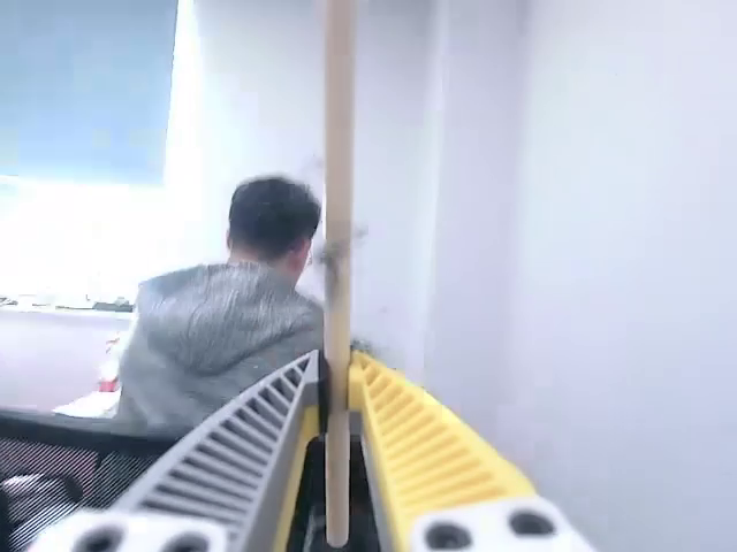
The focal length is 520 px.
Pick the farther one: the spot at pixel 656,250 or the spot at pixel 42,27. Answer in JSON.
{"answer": "spot at pixel 42,27"}
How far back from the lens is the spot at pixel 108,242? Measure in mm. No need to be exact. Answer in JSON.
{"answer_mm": 2111}
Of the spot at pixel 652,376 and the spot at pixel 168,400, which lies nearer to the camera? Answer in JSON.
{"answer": "spot at pixel 168,400"}
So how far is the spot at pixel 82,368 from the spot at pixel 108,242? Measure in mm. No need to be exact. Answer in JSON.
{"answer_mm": 544}
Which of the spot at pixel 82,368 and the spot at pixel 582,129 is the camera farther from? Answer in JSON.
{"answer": "spot at pixel 82,368"}
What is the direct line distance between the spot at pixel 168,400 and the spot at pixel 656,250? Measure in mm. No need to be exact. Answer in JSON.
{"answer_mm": 882}
